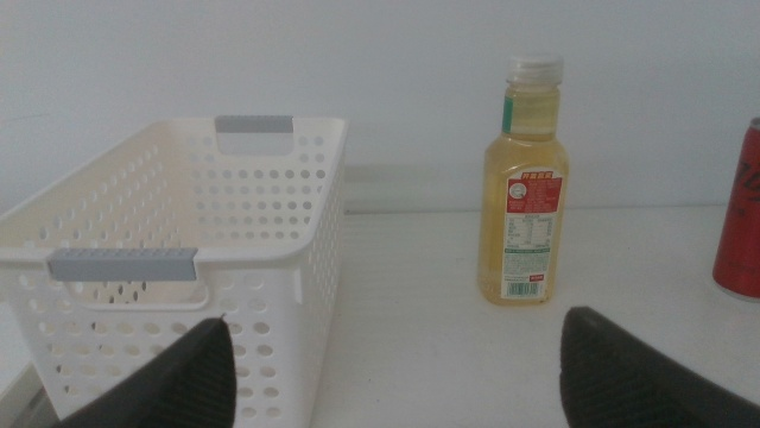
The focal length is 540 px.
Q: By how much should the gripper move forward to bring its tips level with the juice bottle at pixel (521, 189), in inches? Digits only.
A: 11.4
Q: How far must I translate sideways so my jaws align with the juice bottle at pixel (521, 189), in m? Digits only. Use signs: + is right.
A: +0.104
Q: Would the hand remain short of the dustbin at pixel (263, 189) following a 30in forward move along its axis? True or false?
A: False
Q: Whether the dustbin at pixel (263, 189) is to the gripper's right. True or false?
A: False
